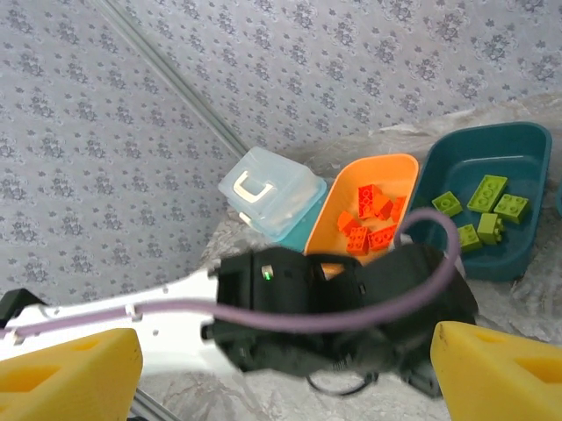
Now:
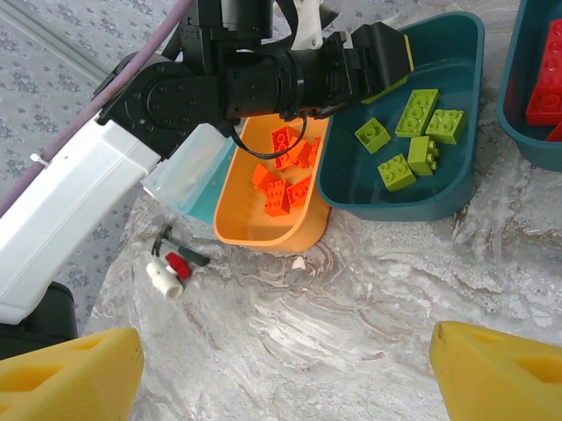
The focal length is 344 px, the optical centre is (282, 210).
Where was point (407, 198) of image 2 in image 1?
[473, 257]
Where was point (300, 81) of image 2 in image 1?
moved
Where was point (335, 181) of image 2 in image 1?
[413, 234]
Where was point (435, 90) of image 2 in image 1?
[505, 178]
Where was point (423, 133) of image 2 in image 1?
[492, 211]
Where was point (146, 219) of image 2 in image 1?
[228, 241]
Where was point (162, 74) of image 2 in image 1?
moved
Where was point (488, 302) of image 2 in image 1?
hidden
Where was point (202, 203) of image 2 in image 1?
[292, 235]
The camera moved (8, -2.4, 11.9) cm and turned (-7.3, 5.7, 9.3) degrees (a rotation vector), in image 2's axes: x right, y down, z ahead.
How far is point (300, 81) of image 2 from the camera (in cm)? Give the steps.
Same point in image 1: it moved, so can't triangulate
Depth: about 29.5 cm
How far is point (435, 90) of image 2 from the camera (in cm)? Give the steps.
Same point in image 1: (505, 178)
Lens distortion: small
Corrected for the turn = (505, 178) rotated by (7.3, -5.7, -9.3) degrees = (453, 104)
Parallax in x = 453 - 435 = 18 px
Pixels from centre = 453 - 282 = 171 px
Depth = (focal length * move right - pixels from centre * move ahead) / parallax = (344 * 8 - 171 * 11.9) / 18 = (2752 - 2034.9) / 18 = 717.1 / 18 = 39.8 cm
